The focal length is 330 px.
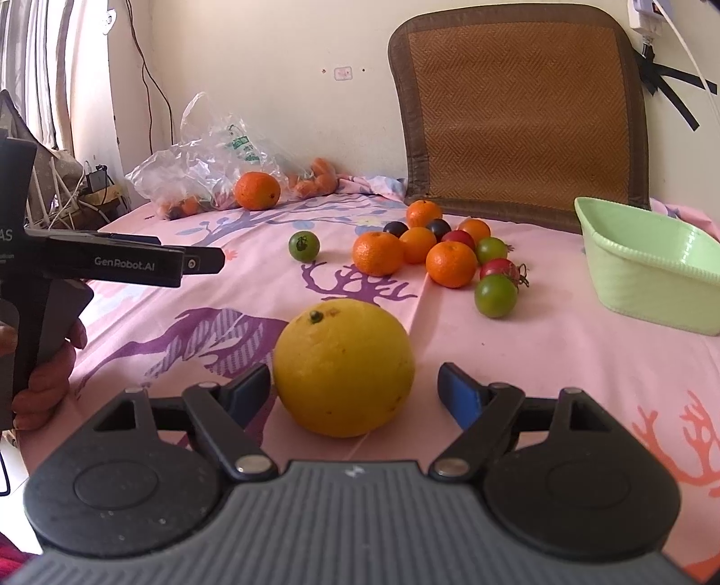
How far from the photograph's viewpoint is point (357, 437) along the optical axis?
139 millimetres

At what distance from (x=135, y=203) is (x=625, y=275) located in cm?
94.8

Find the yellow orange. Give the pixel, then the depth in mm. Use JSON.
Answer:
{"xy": [342, 366], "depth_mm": 120}

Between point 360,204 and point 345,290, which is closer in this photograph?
point 345,290

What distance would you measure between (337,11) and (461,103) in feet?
0.908

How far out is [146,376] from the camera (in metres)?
0.182

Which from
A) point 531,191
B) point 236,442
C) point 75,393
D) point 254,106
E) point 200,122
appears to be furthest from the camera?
point 254,106

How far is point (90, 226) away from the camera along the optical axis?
2.128ft

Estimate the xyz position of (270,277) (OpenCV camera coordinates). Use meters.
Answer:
(-0.069, -0.010, 0.283)

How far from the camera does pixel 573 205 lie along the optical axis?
0.392 meters

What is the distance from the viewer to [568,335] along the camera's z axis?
0.178 meters

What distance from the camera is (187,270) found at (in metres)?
0.191

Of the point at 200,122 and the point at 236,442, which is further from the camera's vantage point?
the point at 200,122

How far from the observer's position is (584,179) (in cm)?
37.9

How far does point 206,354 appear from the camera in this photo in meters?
0.199

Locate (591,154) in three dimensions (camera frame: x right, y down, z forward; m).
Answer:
(0.335, -0.187, 0.354)

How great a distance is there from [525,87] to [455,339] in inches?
15.87

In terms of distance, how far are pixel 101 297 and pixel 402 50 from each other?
1.726 ft
